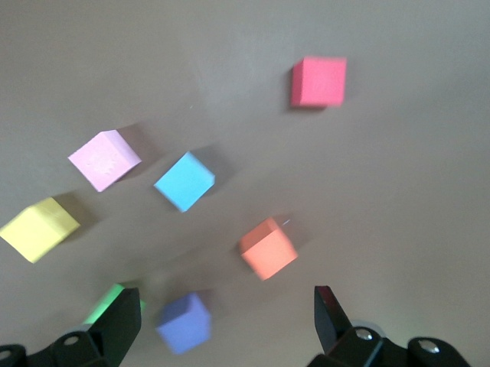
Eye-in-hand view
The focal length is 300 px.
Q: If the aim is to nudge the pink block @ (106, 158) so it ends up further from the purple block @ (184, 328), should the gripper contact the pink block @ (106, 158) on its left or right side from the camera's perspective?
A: right
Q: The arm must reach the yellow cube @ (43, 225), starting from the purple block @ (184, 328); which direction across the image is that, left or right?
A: left
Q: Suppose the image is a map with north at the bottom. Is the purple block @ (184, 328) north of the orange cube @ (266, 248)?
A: yes
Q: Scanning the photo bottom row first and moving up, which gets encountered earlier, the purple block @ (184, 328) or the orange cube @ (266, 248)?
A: the purple block
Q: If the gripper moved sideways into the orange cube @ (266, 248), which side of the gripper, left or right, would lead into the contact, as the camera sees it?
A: right
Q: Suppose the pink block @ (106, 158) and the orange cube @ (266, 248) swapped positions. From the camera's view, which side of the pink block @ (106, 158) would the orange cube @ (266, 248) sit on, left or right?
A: left
